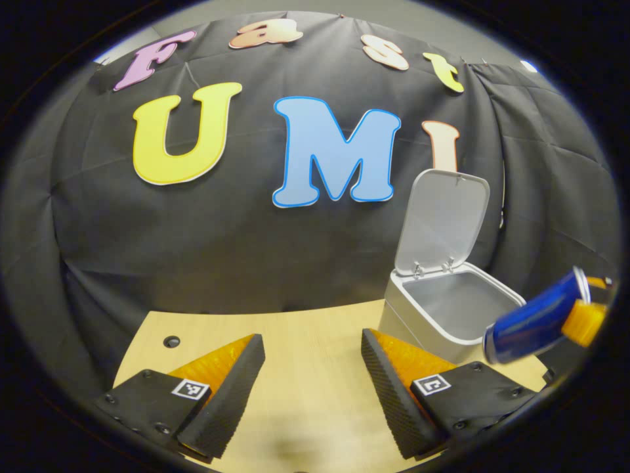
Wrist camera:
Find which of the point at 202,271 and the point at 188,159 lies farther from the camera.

the point at 202,271

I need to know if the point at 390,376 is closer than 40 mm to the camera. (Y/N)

N

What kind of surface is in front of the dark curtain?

A light wooden tabletop

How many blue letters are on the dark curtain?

One

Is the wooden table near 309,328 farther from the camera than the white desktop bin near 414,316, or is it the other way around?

the wooden table

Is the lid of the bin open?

Yes, it is open

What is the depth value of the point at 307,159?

492 mm

